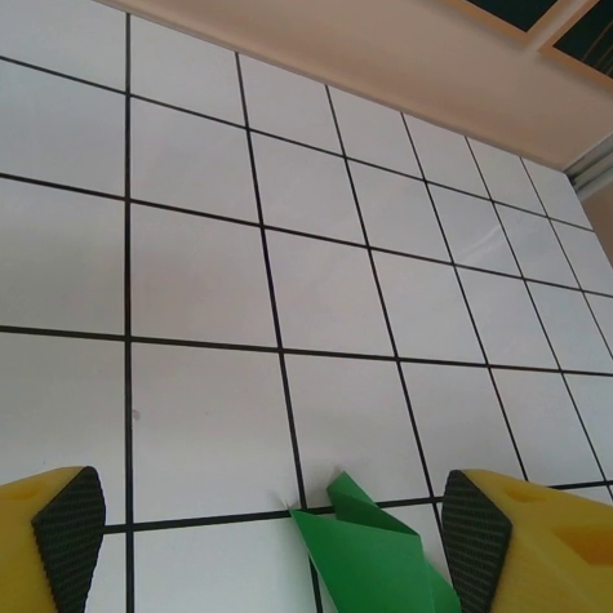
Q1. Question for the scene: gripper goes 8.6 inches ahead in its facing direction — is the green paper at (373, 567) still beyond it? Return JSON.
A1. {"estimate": false}

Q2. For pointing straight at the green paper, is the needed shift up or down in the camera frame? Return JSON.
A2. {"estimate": "down"}

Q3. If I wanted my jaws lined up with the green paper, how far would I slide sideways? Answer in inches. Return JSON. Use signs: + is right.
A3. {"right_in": 2.0}

